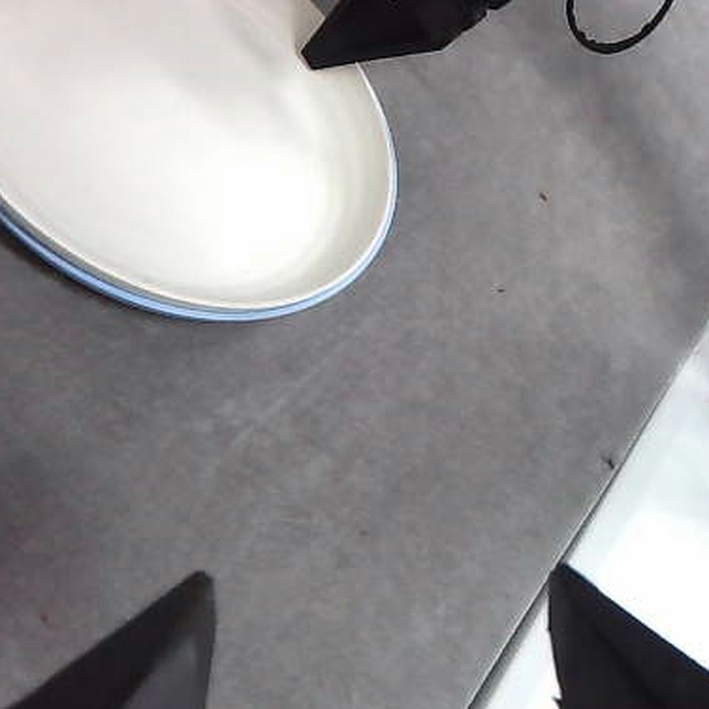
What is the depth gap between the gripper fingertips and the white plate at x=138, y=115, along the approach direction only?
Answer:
29.4 cm
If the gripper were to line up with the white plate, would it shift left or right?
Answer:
left
